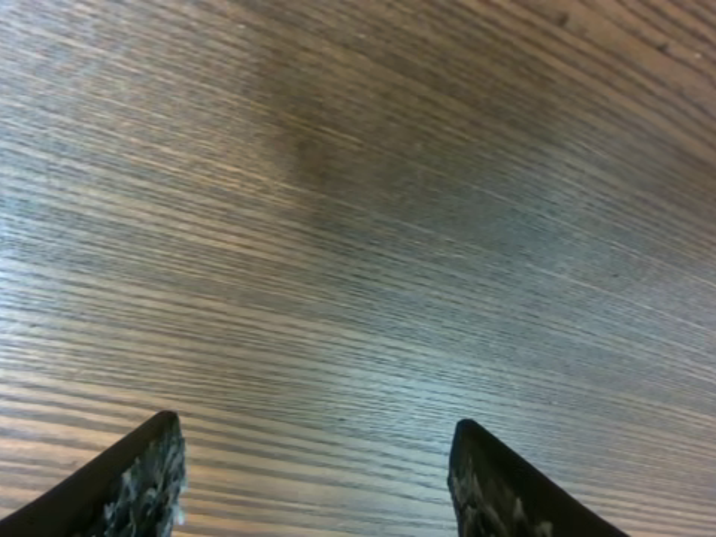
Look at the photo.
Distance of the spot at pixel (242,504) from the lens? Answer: 6 inches
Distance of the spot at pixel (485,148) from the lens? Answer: 5 inches
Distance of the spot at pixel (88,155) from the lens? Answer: 4 inches
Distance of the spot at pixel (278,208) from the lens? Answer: 5 inches
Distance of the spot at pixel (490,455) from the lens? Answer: 3 inches
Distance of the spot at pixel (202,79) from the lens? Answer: 4 inches
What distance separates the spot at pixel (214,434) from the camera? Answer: 6 inches
